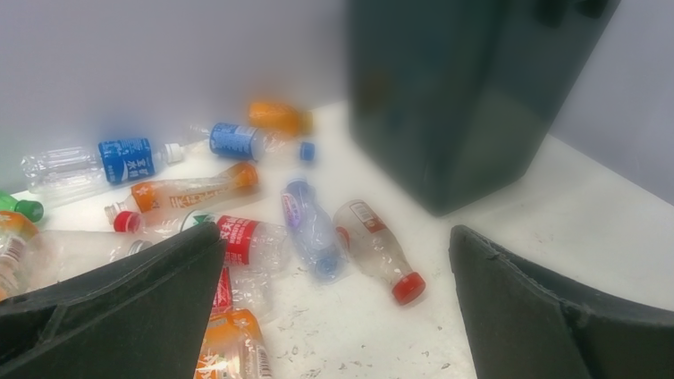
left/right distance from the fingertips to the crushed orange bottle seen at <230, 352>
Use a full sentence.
The left/right gap between the gripper fingers and the crushed orange bottle seen at <230, 352> measures 10.6 cm to the left.
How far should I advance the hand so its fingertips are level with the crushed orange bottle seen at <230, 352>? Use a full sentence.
Looking down the gripper's axis, the fingertips are behind the crushed orange bottle seen at <230, 352> by 2.6 cm.
